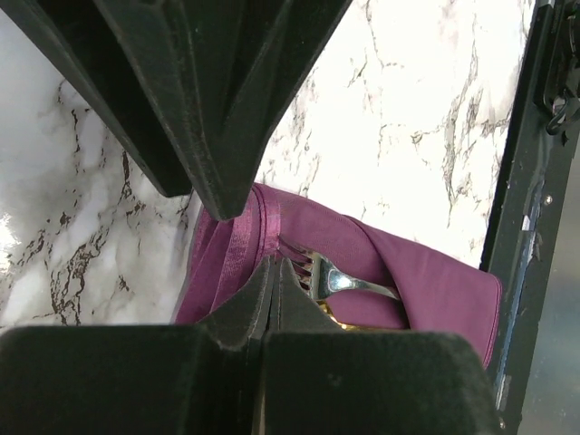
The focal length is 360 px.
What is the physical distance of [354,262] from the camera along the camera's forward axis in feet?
0.691

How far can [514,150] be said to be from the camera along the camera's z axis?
0.346 meters

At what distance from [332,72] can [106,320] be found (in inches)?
7.11

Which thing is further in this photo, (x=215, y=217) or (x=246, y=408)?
(x=215, y=217)

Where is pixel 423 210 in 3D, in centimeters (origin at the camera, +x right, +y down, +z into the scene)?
(10.0, -0.9, 27.1)

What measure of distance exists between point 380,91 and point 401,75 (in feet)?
0.086

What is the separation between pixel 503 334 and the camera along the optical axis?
0.352 metres

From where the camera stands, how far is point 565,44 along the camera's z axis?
1.217ft

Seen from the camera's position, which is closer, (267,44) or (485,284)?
(267,44)

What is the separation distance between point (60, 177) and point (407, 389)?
155 mm

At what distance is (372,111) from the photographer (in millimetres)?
235

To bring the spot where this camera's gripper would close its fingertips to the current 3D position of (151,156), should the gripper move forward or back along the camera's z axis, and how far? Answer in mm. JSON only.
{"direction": "back", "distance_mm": 40}

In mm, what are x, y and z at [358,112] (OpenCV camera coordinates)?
(42, -70, 228)

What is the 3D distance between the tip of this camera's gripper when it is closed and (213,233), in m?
0.034

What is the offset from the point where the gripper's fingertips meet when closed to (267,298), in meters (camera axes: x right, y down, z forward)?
(-0.001, 0.003, -0.050)

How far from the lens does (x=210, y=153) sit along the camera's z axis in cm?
8.6

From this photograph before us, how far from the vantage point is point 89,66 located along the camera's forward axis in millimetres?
82

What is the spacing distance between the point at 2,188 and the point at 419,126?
24.9 centimetres

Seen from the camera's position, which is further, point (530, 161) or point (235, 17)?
point (530, 161)

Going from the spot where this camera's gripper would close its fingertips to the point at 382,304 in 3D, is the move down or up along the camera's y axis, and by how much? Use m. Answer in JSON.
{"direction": "down", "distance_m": 0.034}

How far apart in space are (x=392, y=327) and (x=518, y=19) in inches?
12.59

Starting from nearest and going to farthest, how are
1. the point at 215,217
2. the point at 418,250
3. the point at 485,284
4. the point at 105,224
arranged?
the point at 215,217 → the point at 105,224 → the point at 418,250 → the point at 485,284

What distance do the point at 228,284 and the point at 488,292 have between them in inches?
9.11

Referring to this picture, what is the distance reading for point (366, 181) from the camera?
9.28 inches

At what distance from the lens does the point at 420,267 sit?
240mm

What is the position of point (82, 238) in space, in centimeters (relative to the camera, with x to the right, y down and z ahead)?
(-8.7, 0.7, 14.7)

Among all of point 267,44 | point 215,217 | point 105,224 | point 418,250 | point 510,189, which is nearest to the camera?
point 267,44
